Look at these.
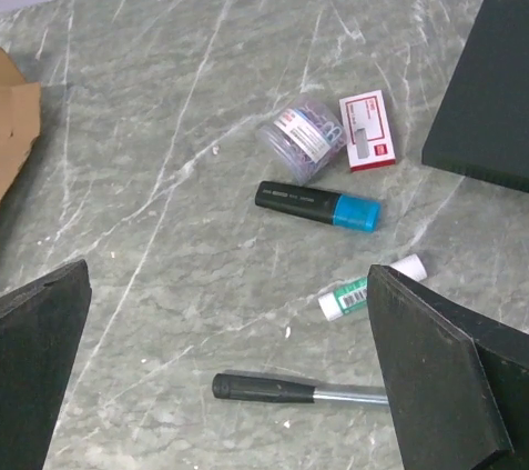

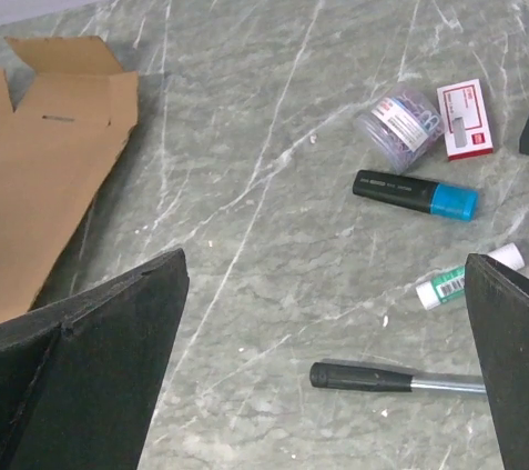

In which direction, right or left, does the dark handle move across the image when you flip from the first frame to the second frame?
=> Right.
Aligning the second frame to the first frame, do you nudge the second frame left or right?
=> Left.
